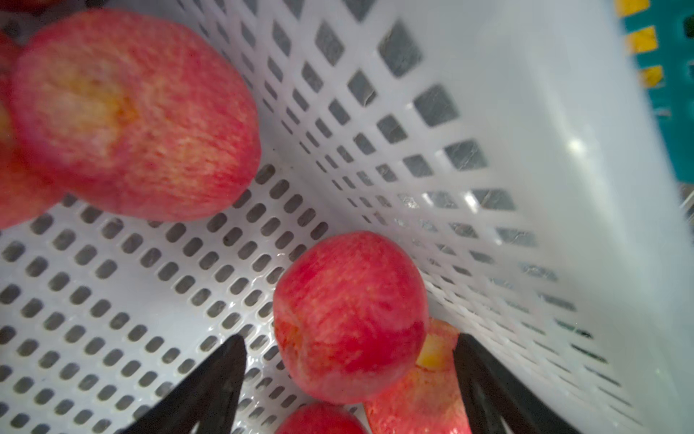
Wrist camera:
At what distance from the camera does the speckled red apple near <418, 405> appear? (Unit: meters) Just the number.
0.100
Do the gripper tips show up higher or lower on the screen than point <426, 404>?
higher
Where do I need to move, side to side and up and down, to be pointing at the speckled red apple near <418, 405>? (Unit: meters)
right: 0.029, down: 0.025
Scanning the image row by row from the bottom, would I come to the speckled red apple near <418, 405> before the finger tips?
yes
